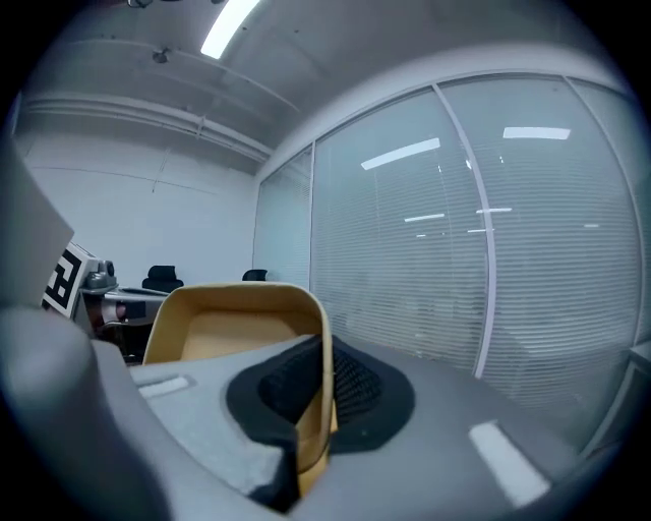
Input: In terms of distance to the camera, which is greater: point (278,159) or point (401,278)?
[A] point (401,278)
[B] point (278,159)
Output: B
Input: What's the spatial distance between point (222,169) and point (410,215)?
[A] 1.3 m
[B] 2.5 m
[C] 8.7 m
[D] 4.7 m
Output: B
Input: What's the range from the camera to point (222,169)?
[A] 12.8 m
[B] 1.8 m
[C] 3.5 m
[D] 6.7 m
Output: B
